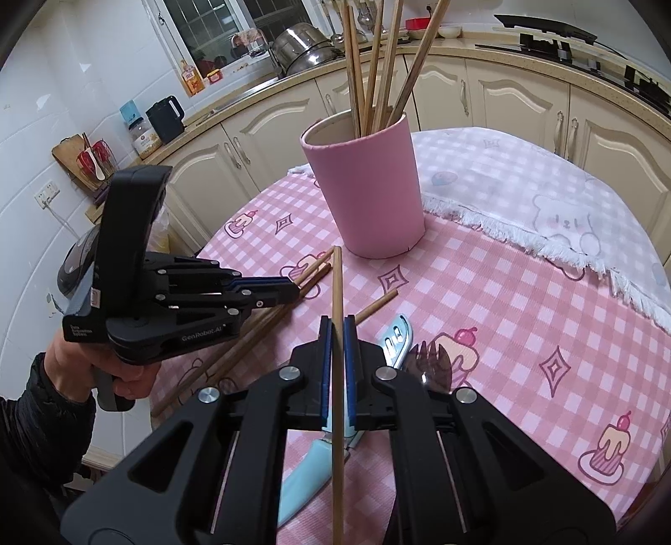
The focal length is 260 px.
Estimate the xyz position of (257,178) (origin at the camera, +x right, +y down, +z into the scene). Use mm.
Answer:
(-366, -363, 1107)

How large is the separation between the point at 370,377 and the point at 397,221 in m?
0.14

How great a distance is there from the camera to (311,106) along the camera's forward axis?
0.96 m

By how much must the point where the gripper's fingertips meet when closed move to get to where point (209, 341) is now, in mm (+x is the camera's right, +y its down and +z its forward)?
(-76, 12, 3)

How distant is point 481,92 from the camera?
63.1 cm

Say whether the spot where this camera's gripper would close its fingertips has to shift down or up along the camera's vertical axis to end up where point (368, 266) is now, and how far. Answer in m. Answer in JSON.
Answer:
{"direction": "up", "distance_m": 0.029}

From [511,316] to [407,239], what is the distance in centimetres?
10.6

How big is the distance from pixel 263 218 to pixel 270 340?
0.18 m

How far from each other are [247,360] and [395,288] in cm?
13.5

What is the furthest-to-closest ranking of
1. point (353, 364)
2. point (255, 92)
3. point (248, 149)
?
point (248, 149)
point (255, 92)
point (353, 364)

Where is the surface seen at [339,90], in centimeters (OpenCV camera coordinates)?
(0.5, -71.8, 94.5)

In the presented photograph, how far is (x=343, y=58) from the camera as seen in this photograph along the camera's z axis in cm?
90.2

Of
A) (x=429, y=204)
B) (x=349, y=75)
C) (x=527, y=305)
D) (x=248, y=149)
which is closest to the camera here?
(x=527, y=305)

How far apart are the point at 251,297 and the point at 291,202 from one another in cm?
18.8

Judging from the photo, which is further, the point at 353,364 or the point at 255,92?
the point at 255,92

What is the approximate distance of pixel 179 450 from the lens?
0.154 feet

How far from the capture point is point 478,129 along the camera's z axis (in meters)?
0.32

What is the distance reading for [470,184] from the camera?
245 mm

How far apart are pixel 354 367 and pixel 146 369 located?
164 millimetres

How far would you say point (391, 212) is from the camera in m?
0.19

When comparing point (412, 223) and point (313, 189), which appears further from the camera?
point (313, 189)

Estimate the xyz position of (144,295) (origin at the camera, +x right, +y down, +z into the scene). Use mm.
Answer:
(-121, 24, 128)

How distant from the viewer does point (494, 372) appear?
13.1cm

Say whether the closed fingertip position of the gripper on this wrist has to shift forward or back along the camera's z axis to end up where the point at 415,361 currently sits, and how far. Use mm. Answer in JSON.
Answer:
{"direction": "forward", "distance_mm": 26}

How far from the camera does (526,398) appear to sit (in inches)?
4.34

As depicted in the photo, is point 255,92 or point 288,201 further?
point 255,92

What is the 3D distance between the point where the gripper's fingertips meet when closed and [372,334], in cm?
5.9
